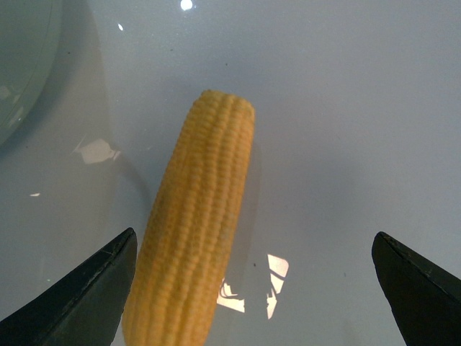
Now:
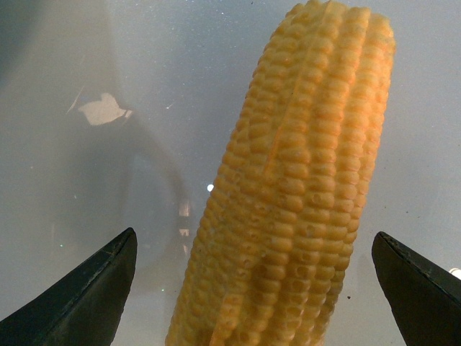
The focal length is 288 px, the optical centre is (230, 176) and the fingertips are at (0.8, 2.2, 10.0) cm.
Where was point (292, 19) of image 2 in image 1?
[199, 98]
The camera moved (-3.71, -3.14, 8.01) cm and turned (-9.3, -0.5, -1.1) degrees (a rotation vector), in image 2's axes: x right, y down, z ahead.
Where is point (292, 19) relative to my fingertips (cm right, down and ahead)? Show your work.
Same point in image 1: (199, 98)
Lens distortion: small
Corrected for the turn = (199, 98) rotated by (9.3, 0.5, 1.1) degrees = (202, 45)
Parallax in x = 202 − 292 = -90 px
Pixels from centre = 202 − 230 = -28 px
Depth = (focal length × move right − pixels from centre × move ahead) ÷ parallax = (288 × (-3.71) − (-28) × 8.01) ÷ (-90) = (-1068.48 − (-224.28)) ÷ (-90) = -844.2 ÷ (-90) = 9.4 cm
Right of the camera = (x − centre x) × depth ÷ focal length = (292 − 230) × 9.4 ÷ 288 = 2.0 cm
Down from the camera = (y − centre y) × depth ÷ focal length = (19 − 176) × 9.4 ÷ 288 = -5.1 cm
Offset = (right, down, depth) − fingertips = (2.0, -5.1, 9.4) − (0.8, 2.2, 10.0) = (1.2, -7.3, -0.6) cm
Is that point where the fingertips would close? no
